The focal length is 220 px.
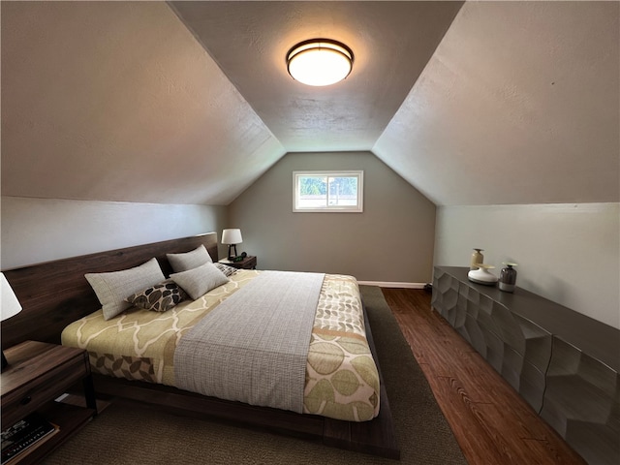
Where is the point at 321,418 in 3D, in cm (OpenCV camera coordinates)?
(7, 111, 132)

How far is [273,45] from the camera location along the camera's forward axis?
4.50 feet

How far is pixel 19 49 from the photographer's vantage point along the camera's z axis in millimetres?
922

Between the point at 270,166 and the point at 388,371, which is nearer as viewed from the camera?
the point at 388,371

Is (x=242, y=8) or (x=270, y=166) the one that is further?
(x=270, y=166)

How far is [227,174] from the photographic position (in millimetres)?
3088

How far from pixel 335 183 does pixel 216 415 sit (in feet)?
11.8

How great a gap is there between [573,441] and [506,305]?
78 centimetres

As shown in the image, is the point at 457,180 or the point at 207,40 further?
the point at 457,180

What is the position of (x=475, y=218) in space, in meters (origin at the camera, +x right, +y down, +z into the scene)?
(2.08, -0.18, 2.78)

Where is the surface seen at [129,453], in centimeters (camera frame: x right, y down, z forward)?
(-104, 127, 127)

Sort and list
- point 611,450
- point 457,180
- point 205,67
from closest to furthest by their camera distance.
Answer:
point 611,450 → point 205,67 → point 457,180

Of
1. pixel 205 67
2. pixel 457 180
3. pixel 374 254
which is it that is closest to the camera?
pixel 205 67

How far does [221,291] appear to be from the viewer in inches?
91.6

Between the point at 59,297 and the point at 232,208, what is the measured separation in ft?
9.43

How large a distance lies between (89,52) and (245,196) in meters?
3.20

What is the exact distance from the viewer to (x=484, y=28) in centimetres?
112

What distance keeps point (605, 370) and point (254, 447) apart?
6.12 feet

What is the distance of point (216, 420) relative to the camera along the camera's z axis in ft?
4.52

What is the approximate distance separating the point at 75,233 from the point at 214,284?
3.92 feet

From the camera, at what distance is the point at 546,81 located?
1.12 metres

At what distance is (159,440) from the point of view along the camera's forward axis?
1341 millimetres

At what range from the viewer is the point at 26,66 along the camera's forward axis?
976mm
